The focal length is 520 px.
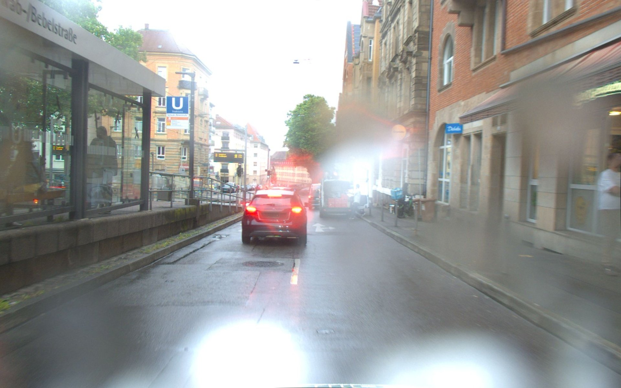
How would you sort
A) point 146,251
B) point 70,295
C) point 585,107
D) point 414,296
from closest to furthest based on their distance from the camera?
point 70,295
point 414,296
point 585,107
point 146,251

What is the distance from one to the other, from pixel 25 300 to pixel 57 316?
462mm

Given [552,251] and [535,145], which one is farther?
[535,145]

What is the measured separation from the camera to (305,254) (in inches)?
492

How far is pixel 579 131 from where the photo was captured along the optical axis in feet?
35.9

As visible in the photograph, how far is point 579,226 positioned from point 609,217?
8.44 ft

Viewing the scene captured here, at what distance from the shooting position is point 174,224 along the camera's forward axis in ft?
46.9

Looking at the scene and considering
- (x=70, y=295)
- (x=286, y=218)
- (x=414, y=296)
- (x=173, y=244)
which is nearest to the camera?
(x=70, y=295)

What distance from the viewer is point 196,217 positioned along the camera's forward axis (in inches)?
648

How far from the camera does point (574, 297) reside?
22.3 feet

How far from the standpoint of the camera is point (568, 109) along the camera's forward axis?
10687 mm

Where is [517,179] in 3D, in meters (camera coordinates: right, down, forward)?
(5.11, -0.28, 13.20)

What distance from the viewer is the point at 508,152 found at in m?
13.9

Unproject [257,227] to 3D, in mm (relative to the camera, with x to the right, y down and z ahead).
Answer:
(-1487, 895, 13354)

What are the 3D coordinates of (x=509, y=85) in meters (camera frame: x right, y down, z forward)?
(5.06, -2.61, 13.62)

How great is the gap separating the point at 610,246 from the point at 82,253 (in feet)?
27.7

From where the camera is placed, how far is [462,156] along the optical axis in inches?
712

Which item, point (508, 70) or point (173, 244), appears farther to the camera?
point (508, 70)

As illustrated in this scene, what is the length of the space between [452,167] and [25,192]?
1576 centimetres

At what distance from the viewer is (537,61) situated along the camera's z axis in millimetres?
12286

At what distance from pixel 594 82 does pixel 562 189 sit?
420 centimetres

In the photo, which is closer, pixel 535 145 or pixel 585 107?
pixel 585 107

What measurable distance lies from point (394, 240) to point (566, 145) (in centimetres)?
609
